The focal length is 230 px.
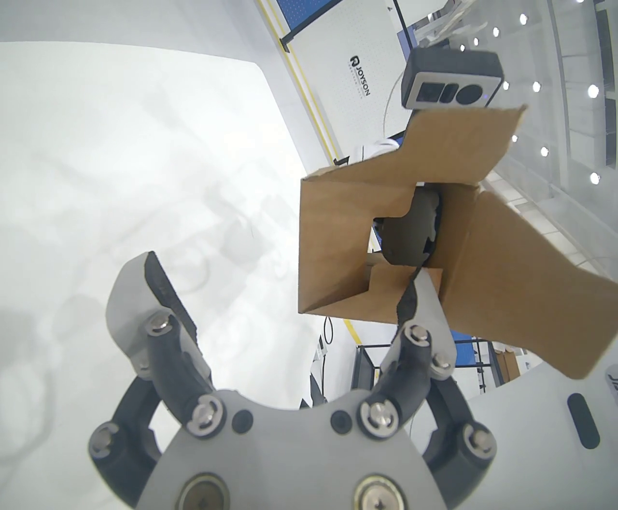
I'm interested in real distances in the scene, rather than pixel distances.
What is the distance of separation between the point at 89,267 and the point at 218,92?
0.365 metres

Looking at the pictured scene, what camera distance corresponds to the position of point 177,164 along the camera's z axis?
29.8 cm

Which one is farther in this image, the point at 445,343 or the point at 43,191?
the point at 43,191

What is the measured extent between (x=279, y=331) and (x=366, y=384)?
6.604ft

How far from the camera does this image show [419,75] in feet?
0.520

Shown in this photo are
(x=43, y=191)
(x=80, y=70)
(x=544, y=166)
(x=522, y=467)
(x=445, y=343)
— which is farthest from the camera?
(x=544, y=166)

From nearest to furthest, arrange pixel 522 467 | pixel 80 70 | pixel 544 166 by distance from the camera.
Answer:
pixel 80 70 < pixel 522 467 < pixel 544 166

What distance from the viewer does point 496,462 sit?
29.2cm

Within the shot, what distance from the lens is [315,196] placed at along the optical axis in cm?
11.2

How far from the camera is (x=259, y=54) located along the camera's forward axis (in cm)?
191.5

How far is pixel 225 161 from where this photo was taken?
14.92 inches

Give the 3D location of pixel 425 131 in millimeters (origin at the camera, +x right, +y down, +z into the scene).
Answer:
(43, -42, 74)

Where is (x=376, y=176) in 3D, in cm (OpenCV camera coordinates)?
(3.6, -3.6, 10.0)

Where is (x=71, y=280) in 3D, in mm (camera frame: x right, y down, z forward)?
(-187, 18, 182)

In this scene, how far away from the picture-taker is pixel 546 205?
4.093m

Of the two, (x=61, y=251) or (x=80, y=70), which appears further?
(x=80, y=70)

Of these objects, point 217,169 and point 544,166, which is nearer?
point 217,169

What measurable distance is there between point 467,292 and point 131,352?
141 millimetres

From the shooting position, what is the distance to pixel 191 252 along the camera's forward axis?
291 mm

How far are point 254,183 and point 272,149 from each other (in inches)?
5.34

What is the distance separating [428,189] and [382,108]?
2950 mm

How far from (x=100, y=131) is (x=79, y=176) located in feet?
0.189

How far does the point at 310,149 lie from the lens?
94.59 inches
